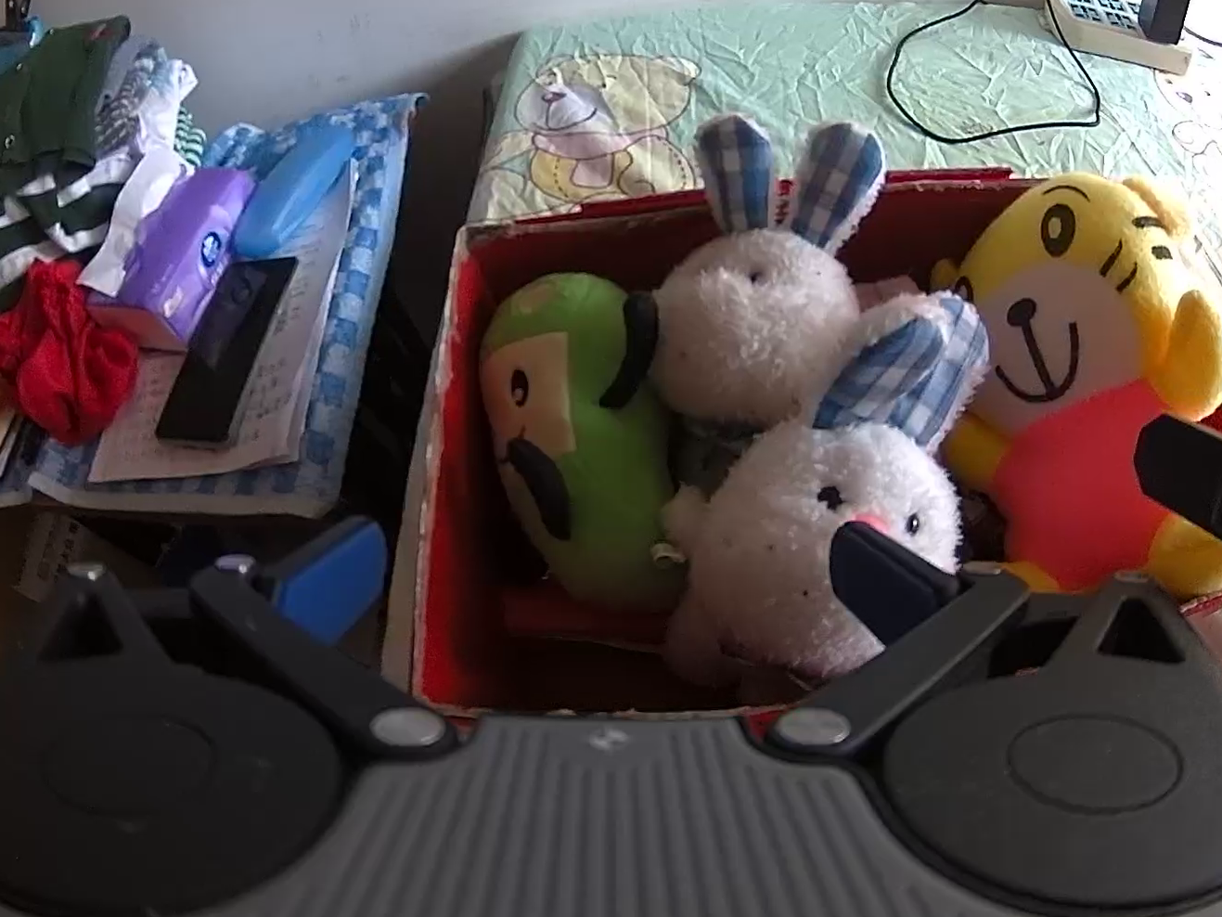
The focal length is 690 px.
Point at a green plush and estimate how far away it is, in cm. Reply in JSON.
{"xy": [579, 425], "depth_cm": 22.9}
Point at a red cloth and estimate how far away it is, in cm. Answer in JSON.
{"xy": [73, 370], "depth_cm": 41.2}
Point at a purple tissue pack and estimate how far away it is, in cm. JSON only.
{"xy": [182, 252], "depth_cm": 44.1}
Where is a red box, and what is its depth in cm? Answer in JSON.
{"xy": [476, 562], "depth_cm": 23.5}
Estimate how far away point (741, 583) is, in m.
0.170
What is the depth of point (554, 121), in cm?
52.2
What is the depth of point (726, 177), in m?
0.245
